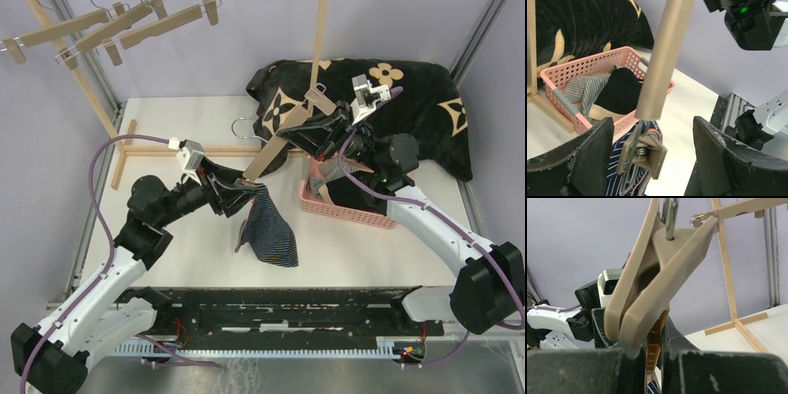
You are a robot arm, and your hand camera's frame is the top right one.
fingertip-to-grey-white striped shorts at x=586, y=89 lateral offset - 16.8 centimetres left
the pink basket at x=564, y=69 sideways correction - 22.1 centimetres left
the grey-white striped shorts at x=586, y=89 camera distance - 49.9 centimetres
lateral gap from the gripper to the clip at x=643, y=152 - 0.6 centimetres left
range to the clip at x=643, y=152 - 13.3 centimetres
